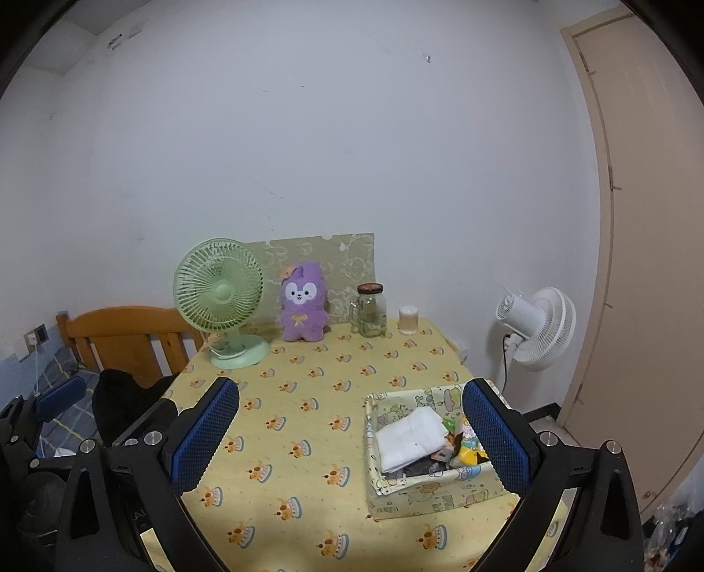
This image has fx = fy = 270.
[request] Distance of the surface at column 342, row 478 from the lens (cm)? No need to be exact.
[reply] approx. 33 cm
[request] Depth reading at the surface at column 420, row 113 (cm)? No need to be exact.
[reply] approx. 67 cm
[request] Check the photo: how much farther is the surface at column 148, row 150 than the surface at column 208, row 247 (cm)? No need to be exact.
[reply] approx. 12 cm
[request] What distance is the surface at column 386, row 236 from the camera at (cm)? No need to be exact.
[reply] approx. 79 cm
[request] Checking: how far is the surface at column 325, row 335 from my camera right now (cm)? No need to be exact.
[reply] approx. 78 cm
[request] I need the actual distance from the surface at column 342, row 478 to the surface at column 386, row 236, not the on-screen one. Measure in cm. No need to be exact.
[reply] approx. 66 cm
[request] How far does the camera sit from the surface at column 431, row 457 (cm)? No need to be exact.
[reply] approx. 29 cm
